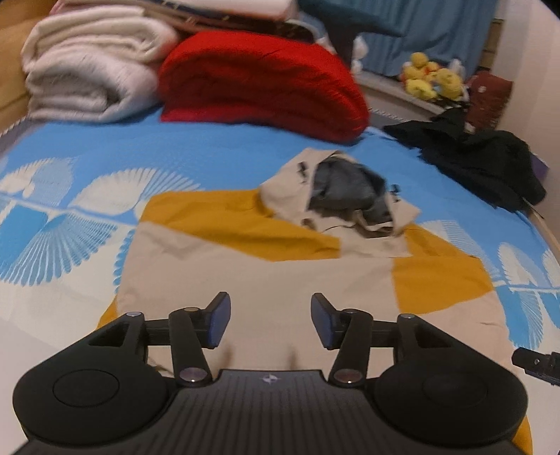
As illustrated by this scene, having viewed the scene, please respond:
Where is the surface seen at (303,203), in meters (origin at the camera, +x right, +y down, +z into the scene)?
(0.034, -0.034, 0.377)

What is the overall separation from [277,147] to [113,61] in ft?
1.687

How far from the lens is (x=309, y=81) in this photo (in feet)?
1.819

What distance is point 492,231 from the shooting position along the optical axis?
21.34 inches

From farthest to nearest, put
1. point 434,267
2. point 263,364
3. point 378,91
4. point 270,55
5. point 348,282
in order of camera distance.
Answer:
point 378,91
point 270,55
point 434,267
point 348,282
point 263,364

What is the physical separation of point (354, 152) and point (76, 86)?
33.31 inches

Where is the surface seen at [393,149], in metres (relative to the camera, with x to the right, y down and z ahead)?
(0.360, -0.247, 0.755)

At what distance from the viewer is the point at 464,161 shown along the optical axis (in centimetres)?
73.8

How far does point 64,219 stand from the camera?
0.321 metres

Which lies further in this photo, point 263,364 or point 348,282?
point 348,282

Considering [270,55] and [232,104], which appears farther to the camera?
[232,104]

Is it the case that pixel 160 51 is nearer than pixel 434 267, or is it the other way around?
pixel 434 267

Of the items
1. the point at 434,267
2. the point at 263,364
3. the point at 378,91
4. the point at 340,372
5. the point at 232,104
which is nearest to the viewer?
the point at 340,372

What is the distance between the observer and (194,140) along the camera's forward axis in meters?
0.566

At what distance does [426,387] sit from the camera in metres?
0.049

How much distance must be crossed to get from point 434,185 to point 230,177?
0.549m

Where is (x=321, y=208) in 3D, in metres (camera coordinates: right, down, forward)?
(0.065, -0.029, 0.408)

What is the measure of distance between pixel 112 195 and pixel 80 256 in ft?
0.450

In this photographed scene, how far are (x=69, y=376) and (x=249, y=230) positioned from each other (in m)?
0.284

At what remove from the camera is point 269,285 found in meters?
0.281

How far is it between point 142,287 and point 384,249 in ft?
1.075

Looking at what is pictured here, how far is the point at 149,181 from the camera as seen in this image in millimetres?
430

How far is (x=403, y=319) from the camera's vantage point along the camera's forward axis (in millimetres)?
90
